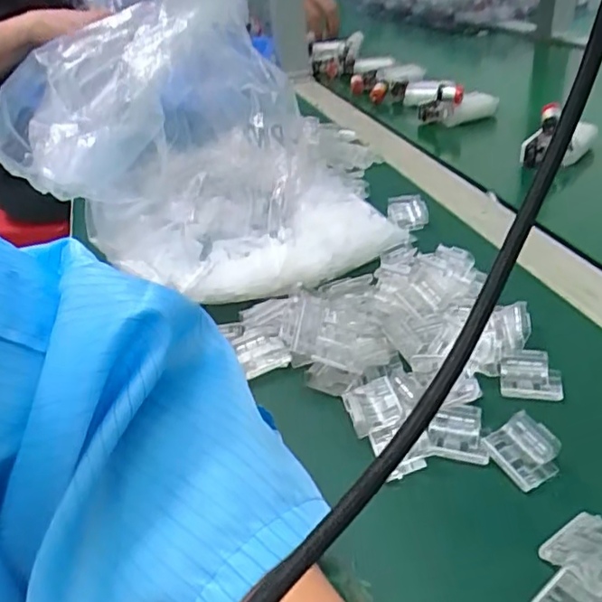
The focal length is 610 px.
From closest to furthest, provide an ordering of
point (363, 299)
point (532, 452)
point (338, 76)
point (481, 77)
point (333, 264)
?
point (532, 452), point (363, 299), point (333, 264), point (338, 76), point (481, 77)

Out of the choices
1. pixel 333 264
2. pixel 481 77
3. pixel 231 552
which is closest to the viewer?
pixel 231 552

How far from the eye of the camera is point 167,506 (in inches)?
7.50

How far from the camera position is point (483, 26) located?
43.16 inches

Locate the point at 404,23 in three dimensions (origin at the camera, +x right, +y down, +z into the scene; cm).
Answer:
(21.0, -56.2, 123.0)

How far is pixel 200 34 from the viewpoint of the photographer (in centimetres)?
41.6

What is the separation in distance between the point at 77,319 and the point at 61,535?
0.224 ft

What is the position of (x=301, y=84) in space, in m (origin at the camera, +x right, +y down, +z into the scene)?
(0.001, -0.310, 0.867)

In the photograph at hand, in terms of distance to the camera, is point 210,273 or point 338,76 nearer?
point 210,273

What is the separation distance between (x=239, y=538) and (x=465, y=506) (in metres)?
0.118

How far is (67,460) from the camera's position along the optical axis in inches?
7.32

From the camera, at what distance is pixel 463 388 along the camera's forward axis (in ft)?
0.978

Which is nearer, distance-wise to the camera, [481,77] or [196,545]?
[196,545]

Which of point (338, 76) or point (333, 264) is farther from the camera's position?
point (338, 76)

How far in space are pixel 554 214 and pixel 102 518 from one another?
108.1 cm

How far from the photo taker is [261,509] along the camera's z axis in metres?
0.182

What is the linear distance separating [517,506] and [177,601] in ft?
0.487

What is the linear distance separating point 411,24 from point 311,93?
48.9 centimetres

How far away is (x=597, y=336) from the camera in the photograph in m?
0.340

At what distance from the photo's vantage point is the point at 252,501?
0.184 m

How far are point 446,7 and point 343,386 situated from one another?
3.566 feet

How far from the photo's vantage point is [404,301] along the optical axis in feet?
1.149

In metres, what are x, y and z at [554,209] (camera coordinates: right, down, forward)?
(0.463, -0.168, 1.108)
